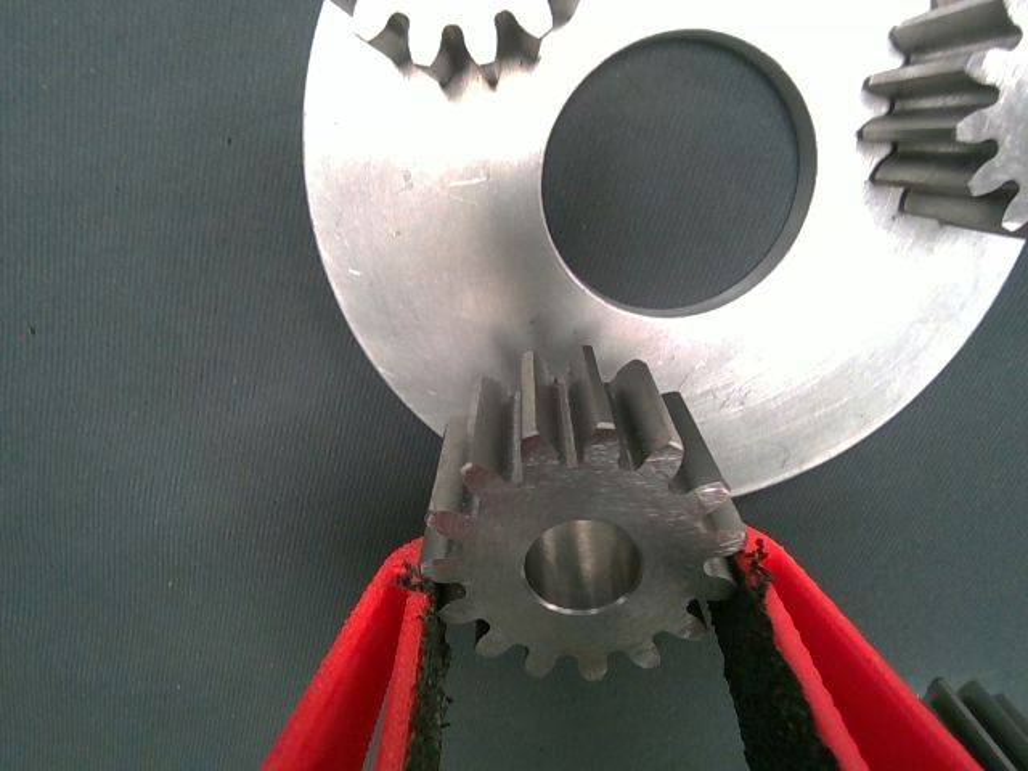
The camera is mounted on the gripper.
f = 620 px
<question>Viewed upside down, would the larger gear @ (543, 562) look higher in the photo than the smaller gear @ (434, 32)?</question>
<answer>yes</answer>
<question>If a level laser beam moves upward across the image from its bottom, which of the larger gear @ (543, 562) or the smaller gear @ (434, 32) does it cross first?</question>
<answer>the larger gear</answer>
